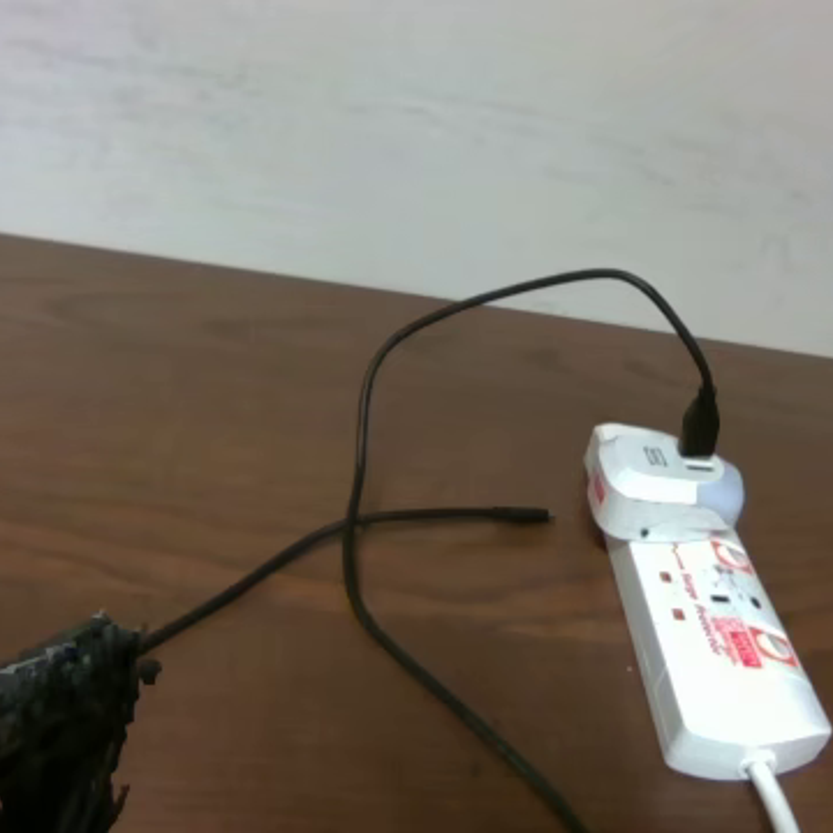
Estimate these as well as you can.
**How far is the white adapter near (732, 697) displaced sideways from the gripper fingers? Give it in mm. Tell me briefly.**
Close to 89 mm right.

**Would the hand remain short of the white adapter near (732, 697) following a 67 mm forward move along its axis? Yes or no?**
Yes

**Quick one: in the hand's frame, is the white adapter near (732, 697) up or down from the tool line, and how far? Give it in mm. Tell me briefly.**
Estimate: 141 mm down.

